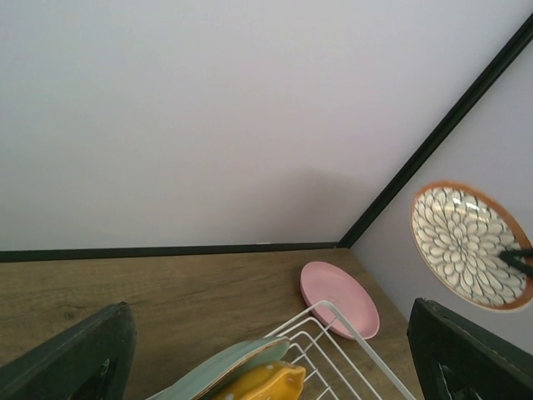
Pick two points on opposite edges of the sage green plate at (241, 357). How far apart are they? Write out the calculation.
Actual span ≈ 2.5 cm
Opposite edges: (211, 356), (226, 383)
Span in the image = √((226 - 211)² + (383 - 356)²) = 31 px
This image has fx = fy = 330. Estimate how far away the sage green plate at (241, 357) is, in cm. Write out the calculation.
Depth = focal length · actual span / span in the image = 330 · 2.5 / 31 = 26.6 cm
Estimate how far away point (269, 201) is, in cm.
69.1
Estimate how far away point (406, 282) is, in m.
0.884
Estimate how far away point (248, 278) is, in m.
0.643
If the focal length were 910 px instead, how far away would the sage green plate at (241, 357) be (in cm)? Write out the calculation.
Depth = focal length · actual span / span in the image = 910 · 2.5 / 31 = 73.4 cm
